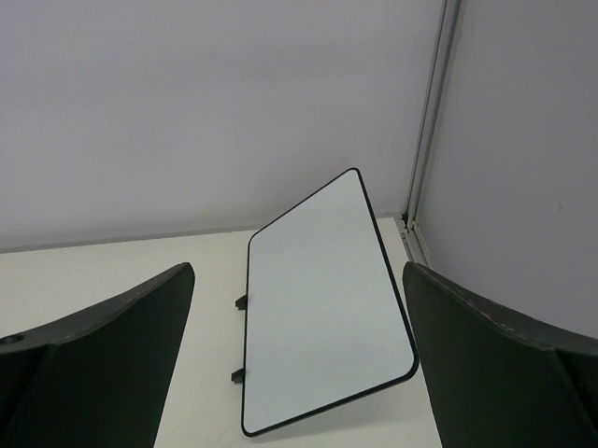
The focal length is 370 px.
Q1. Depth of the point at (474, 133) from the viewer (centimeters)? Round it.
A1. It's about 60cm away.

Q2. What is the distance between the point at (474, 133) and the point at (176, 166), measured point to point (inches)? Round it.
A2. About 23in, straight-line.

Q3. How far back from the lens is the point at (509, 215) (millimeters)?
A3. It's 520mm away.

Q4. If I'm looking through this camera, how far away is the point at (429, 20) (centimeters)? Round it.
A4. That's 62cm.

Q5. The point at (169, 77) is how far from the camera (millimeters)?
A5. Its depth is about 655mm.

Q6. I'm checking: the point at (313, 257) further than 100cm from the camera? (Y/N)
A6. N

